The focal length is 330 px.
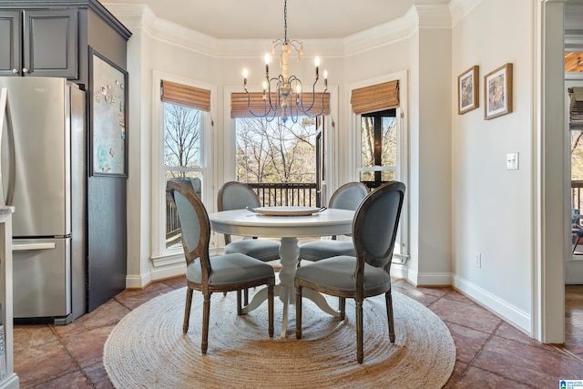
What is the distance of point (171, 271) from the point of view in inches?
133

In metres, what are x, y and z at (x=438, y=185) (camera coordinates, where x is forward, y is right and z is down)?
(3.04, 1.37, -0.08)

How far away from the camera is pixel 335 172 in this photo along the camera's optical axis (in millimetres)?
3697

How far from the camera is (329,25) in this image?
331 centimetres

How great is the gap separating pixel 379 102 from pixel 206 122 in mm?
1882

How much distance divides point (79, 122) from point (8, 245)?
128 centimetres

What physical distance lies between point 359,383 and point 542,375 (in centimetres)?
92

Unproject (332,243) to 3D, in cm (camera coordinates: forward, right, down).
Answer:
(266, 33, 40)

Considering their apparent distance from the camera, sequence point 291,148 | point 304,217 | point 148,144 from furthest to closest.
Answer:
point 291,148, point 148,144, point 304,217

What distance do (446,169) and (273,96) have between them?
1968 millimetres

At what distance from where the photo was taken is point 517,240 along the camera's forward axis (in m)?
2.21

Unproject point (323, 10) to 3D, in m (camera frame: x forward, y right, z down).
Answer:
(3.04, 0.30, -1.72)

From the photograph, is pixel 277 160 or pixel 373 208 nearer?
pixel 373 208

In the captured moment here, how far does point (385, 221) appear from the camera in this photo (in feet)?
5.89

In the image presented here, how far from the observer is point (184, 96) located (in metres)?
3.37

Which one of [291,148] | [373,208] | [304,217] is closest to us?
[373,208]

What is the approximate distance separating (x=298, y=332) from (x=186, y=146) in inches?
93.6

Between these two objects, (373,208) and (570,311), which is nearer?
(373,208)

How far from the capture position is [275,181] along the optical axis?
15.8ft

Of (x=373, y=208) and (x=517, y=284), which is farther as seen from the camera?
(x=517, y=284)

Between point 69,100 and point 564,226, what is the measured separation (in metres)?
3.31

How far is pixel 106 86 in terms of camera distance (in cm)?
266

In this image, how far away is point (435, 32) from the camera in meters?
3.01
